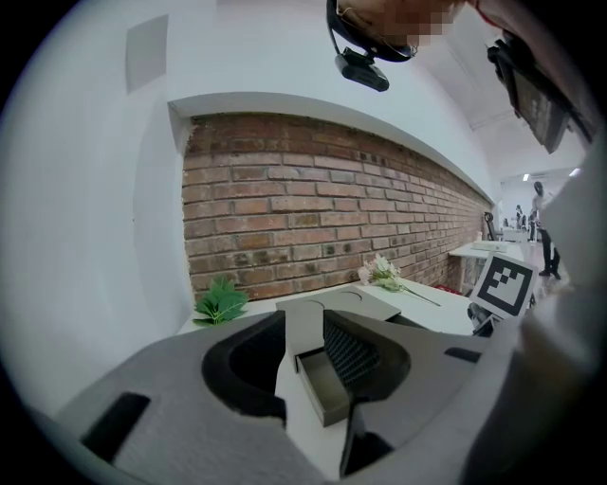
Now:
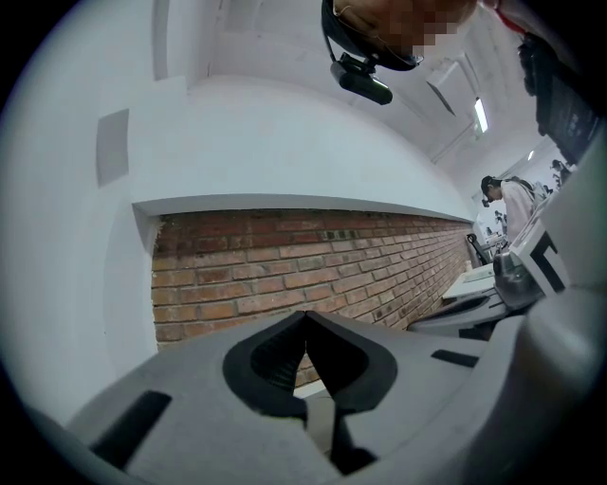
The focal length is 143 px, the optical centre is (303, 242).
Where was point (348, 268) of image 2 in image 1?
[375, 191]
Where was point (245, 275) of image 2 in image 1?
[280, 175]
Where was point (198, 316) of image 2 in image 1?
[231, 211]
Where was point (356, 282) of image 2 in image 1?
[379, 206]
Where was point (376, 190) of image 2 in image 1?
[412, 125]
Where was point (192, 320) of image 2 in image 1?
[224, 215]
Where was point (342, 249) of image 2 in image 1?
[372, 172]
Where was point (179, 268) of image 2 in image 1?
[213, 166]
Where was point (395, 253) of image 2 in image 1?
[417, 193]
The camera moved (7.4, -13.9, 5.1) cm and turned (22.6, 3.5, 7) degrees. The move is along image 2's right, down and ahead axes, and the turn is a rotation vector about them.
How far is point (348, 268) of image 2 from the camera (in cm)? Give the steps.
In image 1: (375, 191)
Lens distortion: too large to triangulate
Estimated depth ≈ 62.7 cm
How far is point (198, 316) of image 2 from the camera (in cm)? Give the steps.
In image 1: (231, 211)
Lens distortion: too large to triangulate
Estimated depth ≈ 37.0 cm
